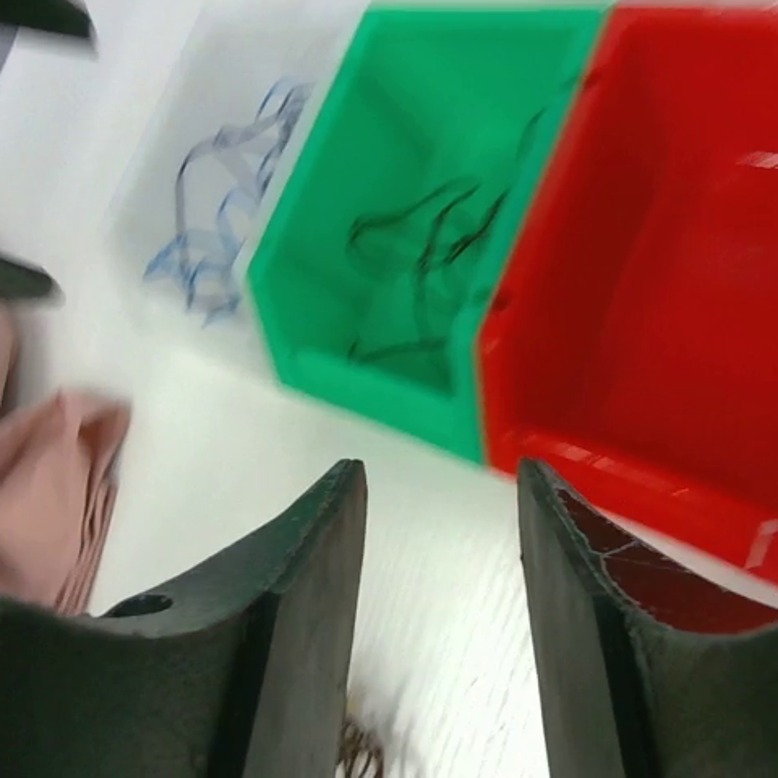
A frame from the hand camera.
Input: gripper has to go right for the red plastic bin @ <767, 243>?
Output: yep
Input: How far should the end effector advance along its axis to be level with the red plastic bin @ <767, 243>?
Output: 15 centimeters
